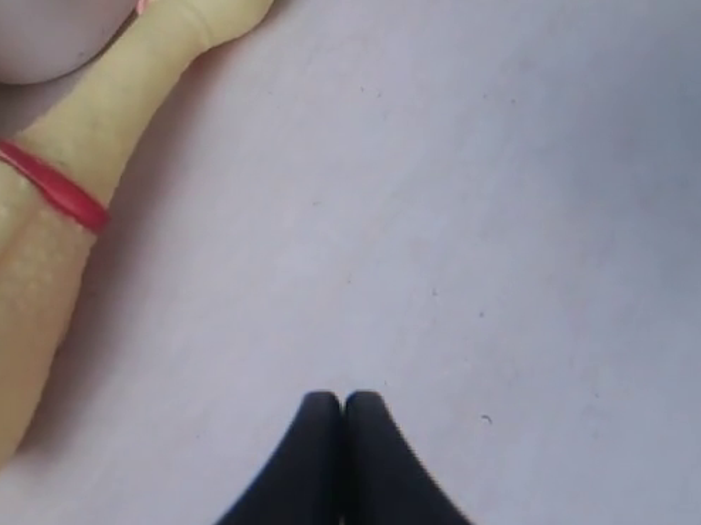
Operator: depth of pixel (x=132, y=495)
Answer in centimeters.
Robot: I'd estimate 25.8 cm.
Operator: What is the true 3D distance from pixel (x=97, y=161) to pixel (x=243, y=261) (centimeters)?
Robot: They're about 6.8 cm apart.
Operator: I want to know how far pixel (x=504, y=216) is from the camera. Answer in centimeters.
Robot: The camera is 27.1 cm from pixel (x=504, y=216).
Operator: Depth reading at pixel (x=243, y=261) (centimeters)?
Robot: Somewhere near 28.4 cm.
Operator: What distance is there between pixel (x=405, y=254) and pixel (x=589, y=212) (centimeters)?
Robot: It's about 7.1 cm.
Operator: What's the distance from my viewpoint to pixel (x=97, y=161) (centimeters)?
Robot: The camera is 25.4 cm from pixel (x=97, y=161).
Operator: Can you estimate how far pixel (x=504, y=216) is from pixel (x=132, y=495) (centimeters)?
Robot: They're about 17.4 cm apart.
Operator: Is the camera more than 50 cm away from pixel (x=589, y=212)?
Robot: nope
